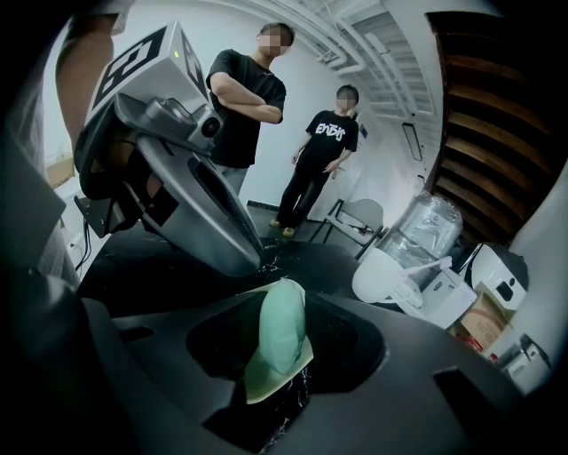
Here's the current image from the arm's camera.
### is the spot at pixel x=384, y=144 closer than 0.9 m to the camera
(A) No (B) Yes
(A) No

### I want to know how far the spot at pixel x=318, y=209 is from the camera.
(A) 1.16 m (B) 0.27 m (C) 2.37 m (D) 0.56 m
(C) 2.37 m

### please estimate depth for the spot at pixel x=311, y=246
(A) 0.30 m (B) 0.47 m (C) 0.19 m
(A) 0.30 m

